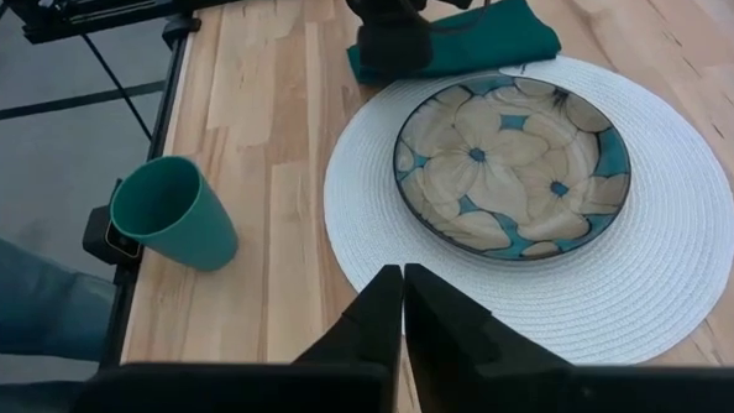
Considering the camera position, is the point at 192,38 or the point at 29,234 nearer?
the point at 192,38

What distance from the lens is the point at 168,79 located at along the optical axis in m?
0.563

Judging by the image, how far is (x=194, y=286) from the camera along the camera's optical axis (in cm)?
39.0

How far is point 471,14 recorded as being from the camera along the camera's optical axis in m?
0.525

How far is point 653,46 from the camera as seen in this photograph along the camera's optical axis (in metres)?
0.467

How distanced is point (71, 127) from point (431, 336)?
217.9cm

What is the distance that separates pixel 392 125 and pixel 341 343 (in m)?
0.412

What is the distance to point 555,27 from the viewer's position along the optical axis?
50.6 cm

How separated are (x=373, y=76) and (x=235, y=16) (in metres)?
0.279

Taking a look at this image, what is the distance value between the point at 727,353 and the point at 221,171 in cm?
49.1

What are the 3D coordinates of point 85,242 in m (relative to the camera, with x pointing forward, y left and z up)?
(0.372, 0.267, -0.035)

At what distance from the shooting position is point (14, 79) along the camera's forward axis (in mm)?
2013

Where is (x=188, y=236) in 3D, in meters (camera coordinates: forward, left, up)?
(0.327, 0.148, -0.025)

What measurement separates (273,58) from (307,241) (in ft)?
0.960

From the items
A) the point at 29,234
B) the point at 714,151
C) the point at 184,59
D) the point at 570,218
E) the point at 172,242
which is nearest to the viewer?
the point at 172,242

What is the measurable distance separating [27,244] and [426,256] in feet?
5.605

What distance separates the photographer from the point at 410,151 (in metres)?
0.411

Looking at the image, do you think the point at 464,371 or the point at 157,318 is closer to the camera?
the point at 464,371

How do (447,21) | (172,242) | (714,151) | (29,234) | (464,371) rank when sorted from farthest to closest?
(29,234), (447,21), (714,151), (172,242), (464,371)

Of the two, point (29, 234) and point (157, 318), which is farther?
point (29, 234)

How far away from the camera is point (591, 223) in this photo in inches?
13.47

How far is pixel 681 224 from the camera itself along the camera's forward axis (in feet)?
1.155

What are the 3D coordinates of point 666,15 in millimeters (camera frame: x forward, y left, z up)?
(490, -364, 232)
